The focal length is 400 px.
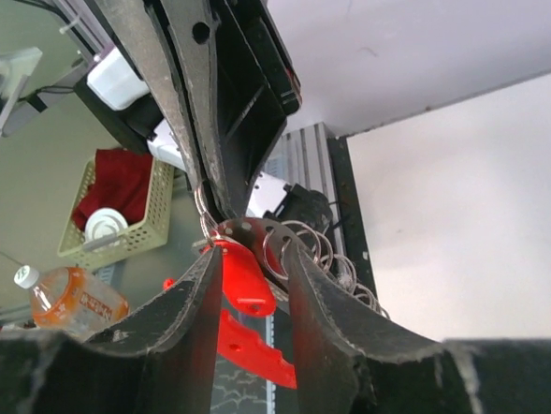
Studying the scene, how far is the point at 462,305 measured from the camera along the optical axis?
51.2cm

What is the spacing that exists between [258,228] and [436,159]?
57.2 cm

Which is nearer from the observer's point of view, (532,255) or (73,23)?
(532,255)

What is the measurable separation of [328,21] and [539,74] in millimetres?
395

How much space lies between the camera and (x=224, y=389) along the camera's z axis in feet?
1.827

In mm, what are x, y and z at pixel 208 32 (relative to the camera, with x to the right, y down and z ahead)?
(-28, -73, 167)

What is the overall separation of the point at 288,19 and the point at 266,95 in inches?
20.43

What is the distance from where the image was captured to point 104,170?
0.882 metres

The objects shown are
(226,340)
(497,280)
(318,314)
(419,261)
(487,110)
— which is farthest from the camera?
(487,110)

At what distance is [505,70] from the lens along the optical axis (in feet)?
2.413

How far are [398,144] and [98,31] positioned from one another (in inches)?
21.43

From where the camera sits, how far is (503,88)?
27.32 inches

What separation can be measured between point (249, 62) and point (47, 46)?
2.135 ft

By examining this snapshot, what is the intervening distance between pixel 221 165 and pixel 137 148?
0.412m

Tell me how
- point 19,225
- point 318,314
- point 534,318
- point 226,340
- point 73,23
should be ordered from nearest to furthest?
point 318,314 → point 226,340 → point 534,318 → point 73,23 → point 19,225

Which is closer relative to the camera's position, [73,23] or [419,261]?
[419,261]

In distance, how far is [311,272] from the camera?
117 mm

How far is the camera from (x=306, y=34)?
675mm

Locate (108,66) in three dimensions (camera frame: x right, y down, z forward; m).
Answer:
(-0.183, -0.153, 0.433)

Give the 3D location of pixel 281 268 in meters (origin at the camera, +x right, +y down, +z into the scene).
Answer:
(0.002, 0.025, 0.164)

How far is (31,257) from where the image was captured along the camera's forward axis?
144.3 centimetres

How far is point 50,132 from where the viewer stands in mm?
997

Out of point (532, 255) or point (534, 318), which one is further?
point (532, 255)
